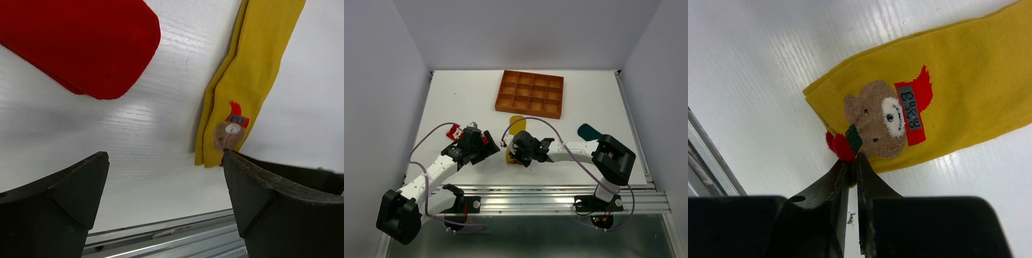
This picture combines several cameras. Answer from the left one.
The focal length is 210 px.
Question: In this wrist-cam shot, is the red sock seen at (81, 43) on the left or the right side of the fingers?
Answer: Left!

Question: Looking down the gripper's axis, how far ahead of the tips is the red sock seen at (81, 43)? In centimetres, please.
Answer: Something like 5.3cm.

